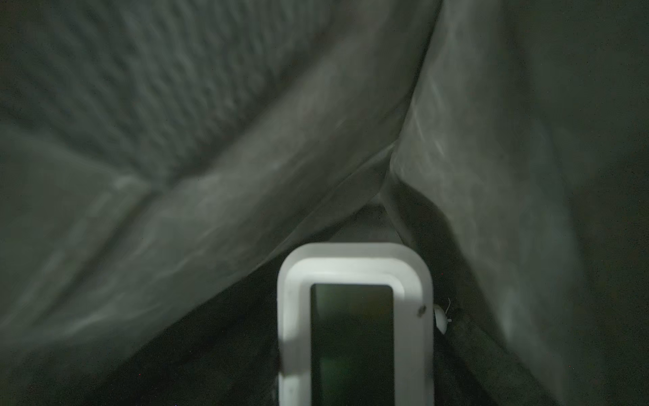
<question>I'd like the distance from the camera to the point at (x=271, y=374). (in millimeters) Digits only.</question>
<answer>77</answer>
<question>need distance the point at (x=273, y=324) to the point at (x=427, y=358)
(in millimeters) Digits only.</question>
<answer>56</answer>
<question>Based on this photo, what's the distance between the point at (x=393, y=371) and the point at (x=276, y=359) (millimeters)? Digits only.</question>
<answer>40</answer>
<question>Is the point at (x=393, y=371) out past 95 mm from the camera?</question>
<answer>No.</answer>
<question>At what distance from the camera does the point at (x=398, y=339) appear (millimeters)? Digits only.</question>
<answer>74</answer>
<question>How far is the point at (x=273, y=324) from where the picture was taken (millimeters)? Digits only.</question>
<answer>90</answer>
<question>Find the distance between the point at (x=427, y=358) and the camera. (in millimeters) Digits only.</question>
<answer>73</answer>
